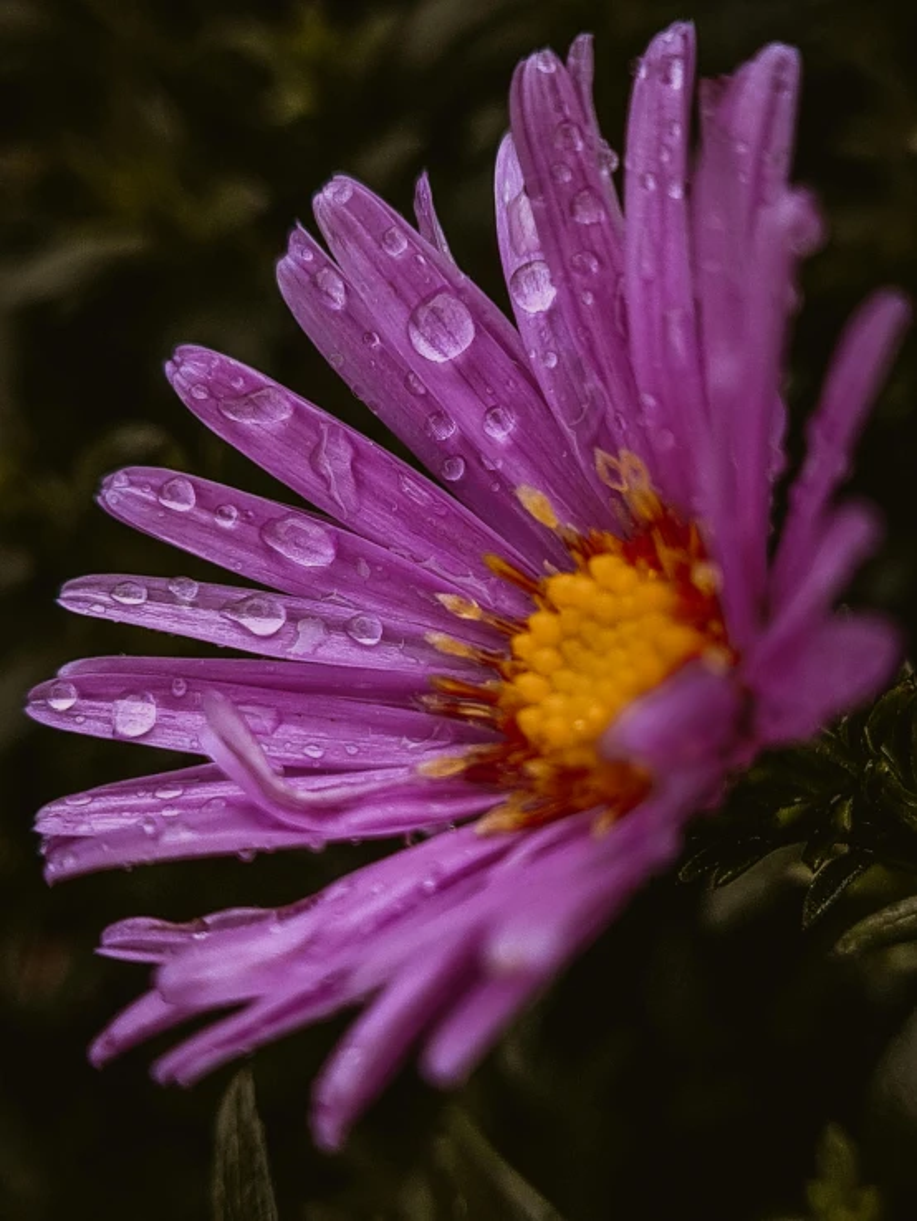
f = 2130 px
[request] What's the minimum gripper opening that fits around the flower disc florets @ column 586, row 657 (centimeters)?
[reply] It's about 1.1 centimeters across.
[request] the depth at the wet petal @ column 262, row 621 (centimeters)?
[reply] The depth is 6.7 centimeters.
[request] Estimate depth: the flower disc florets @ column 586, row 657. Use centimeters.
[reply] Around 6.5 centimeters.
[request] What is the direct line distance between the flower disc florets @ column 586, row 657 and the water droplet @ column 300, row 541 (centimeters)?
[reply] Estimated: 1.0 centimeters.
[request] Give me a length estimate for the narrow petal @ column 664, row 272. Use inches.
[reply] Maybe 0.5 inches.
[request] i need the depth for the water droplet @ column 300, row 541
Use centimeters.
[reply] The depth is 6.8 centimeters.
